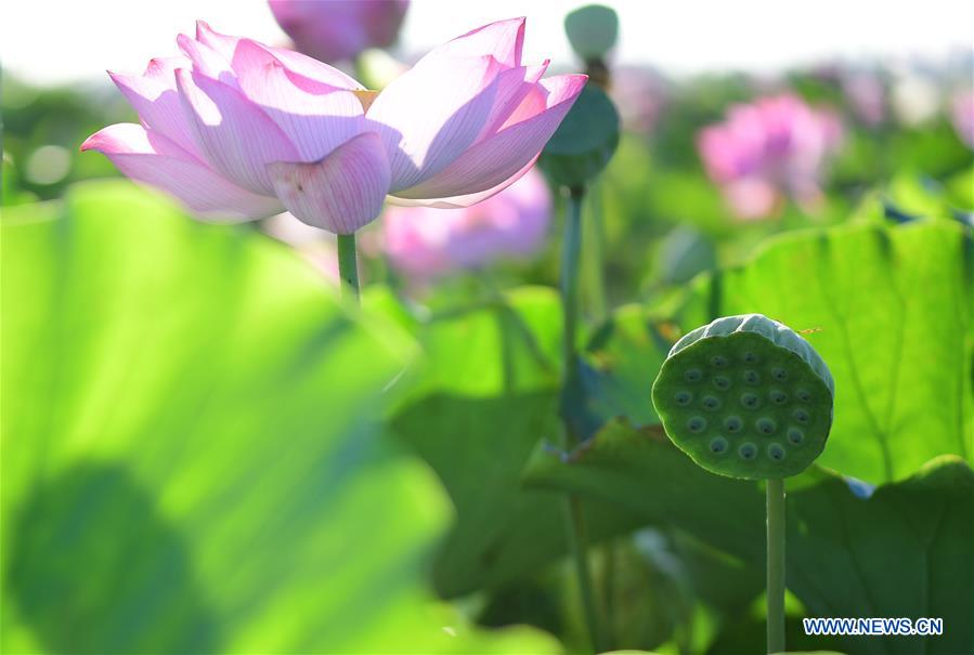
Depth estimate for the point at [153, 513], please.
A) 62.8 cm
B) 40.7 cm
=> A
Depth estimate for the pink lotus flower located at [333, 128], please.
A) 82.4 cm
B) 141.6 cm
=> A
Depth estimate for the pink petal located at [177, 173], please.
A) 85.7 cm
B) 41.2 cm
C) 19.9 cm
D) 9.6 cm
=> A
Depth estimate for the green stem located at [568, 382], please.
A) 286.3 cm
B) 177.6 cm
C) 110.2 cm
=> C
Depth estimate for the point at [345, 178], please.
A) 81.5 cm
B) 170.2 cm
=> A
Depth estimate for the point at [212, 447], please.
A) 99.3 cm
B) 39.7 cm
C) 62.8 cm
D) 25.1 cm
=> C
